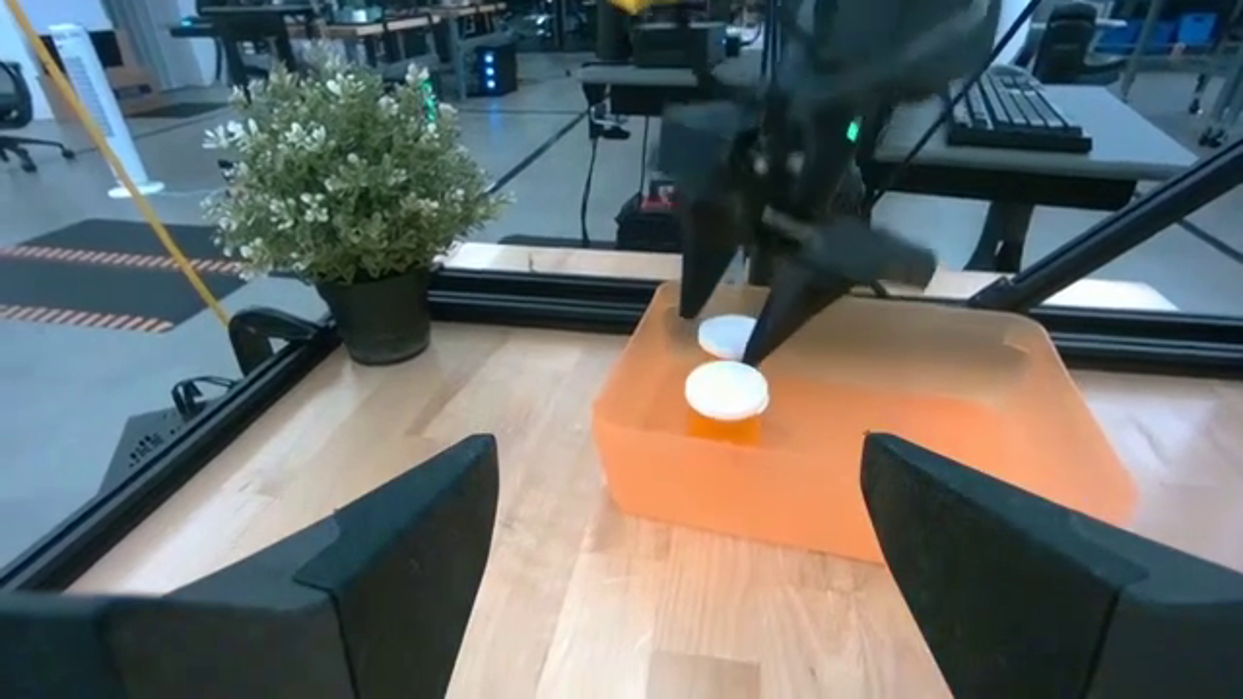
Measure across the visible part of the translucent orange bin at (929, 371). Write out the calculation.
Actual size ≈ 25.1 cm
Opposite edges: (595, 409), (1109, 446)
Size in pixels = √((1109 − 595)² + (446 − 409)²) = 515 px
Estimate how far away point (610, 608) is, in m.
0.303
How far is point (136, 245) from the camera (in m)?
2.945
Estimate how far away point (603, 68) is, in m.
0.920
